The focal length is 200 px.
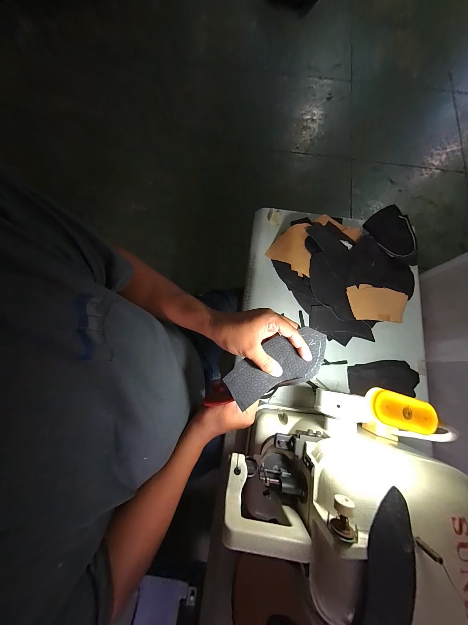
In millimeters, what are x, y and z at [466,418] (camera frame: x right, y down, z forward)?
(1059, 482, 932)

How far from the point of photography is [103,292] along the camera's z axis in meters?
0.25

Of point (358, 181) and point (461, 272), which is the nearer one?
point (461, 272)

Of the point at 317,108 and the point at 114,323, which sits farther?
the point at 317,108

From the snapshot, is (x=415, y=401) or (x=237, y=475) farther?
(x=237, y=475)

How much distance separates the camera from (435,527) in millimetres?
227

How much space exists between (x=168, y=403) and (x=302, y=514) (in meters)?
0.24

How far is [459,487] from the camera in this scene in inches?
9.96

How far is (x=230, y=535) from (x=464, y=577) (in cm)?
25.1

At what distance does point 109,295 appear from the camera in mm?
259

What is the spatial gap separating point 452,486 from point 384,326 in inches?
15.59

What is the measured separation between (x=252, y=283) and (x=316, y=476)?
0.46 meters

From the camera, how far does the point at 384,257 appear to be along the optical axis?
61.2 centimetres

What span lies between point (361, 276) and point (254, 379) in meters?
0.45

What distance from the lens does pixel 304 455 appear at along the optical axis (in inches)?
12.00

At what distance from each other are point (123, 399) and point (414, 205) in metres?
2.36

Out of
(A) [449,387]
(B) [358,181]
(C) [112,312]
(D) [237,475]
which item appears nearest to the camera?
(C) [112,312]

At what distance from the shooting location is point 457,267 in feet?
3.43

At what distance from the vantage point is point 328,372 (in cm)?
54.0

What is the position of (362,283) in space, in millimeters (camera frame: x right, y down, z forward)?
(352, -79, 561)

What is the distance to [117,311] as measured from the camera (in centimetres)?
27.0

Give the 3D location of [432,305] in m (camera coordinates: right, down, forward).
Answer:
(1.088, -0.041, 1.126)

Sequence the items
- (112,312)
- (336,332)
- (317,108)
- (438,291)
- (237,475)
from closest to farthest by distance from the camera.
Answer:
(112,312) < (237,475) < (336,332) < (438,291) < (317,108)
